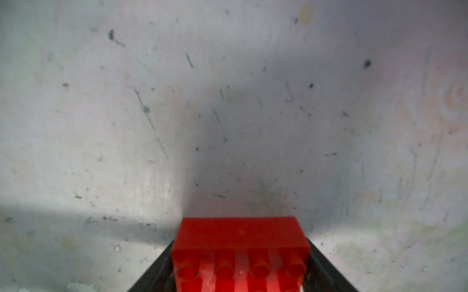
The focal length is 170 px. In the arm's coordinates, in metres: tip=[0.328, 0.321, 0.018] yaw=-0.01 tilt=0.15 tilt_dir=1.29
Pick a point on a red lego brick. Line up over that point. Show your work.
Red lego brick: pixel (240, 237)
Where the gripper would land: (237, 244)
Offset right in the picture ≈ 0.001 m
Offset up in the picture ≈ 0.017 m
Picture right, in the arm's axes = (cos(yaw), sin(yaw)) = (cos(-0.01), sin(-0.01)) = (1.000, -0.010)
Picture up, in the arm's axes = (-sin(yaw), cos(yaw)) = (0.010, 1.000)
Move = offset right · picture right + offset up · picture up = 0.001 · (1.000, -0.010) + 0.017 · (0.010, 1.000) = (0.001, 0.017) m
Goal = tip + move = (0.328, 0.321) + (0.001, 0.017) = (0.329, 0.338) m
Length of the move = √(0.001² + 0.017²) = 0.017 m
Lined up already (within 0.02 m)? 0.017 < 0.02, so yes
